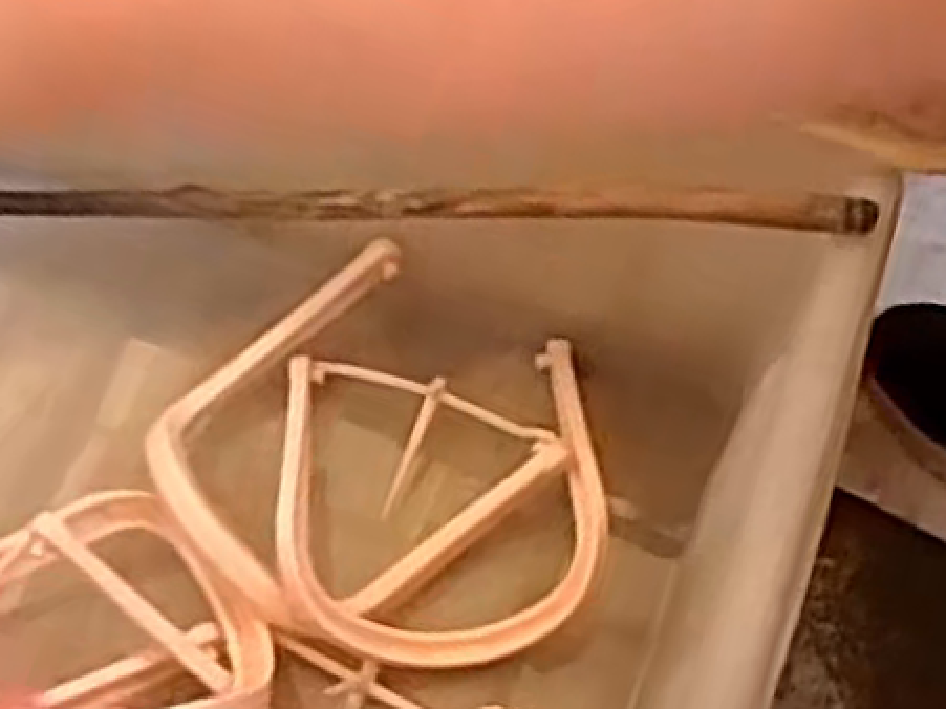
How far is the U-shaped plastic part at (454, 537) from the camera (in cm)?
76.8
